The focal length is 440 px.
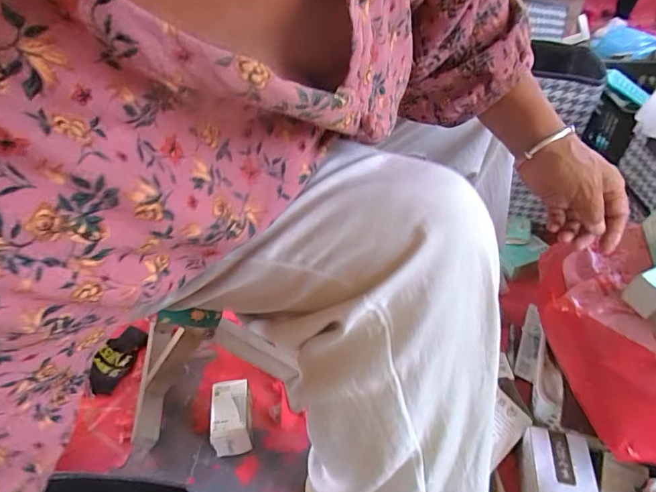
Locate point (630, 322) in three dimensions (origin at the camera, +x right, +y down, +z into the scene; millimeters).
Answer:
(322, 82, 454)

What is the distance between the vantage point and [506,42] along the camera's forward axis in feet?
1.23

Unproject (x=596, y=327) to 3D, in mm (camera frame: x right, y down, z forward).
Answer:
(294, 89, 468)

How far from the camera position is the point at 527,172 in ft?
1.39

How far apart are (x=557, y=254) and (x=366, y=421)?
0.39 metres

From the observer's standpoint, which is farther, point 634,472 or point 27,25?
point 634,472

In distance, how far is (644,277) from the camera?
0.46 meters

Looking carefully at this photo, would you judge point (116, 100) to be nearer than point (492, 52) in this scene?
Yes

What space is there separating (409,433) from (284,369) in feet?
1.24

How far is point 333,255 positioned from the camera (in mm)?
242

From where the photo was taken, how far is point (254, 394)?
2.184 feet

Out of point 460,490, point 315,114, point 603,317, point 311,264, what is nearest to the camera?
point 315,114

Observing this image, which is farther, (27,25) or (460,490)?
(460,490)

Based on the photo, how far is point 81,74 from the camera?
0.506 feet

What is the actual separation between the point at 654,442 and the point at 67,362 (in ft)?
1.80

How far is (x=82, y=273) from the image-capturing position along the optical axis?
18.1 centimetres

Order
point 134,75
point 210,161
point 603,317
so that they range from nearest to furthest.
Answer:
1. point 134,75
2. point 210,161
3. point 603,317

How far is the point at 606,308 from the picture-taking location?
475 mm

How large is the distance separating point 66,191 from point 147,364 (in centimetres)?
58.2

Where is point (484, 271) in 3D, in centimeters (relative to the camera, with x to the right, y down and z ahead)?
(8.3, 1.4, 22.9)

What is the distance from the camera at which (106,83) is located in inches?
6.32

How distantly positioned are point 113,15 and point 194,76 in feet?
0.10
